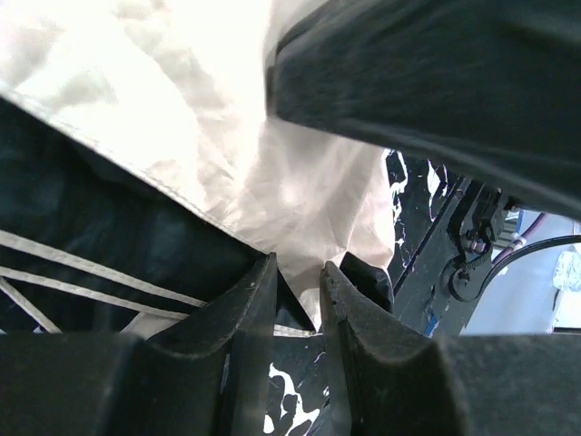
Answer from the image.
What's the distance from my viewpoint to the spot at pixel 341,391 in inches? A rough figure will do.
Estimated at 3 inches.
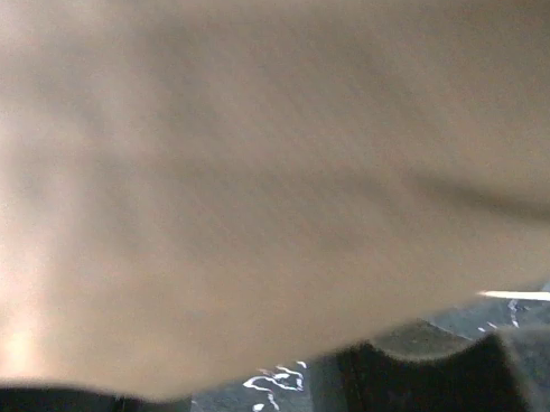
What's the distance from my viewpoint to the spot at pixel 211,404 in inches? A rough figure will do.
Estimated at 7 inches.
